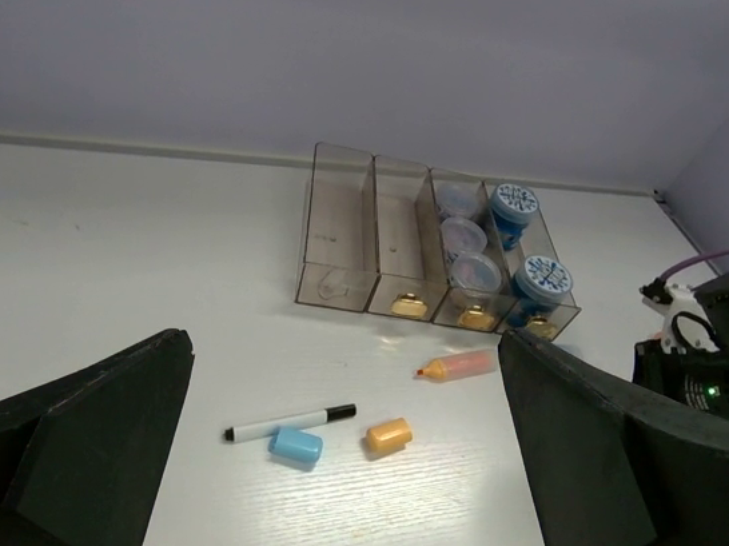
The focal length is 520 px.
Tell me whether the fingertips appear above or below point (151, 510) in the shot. above
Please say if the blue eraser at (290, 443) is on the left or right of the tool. left
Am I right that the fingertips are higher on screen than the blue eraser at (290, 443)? yes
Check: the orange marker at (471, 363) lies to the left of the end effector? no
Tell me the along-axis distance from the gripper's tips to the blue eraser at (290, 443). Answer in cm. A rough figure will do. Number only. 9
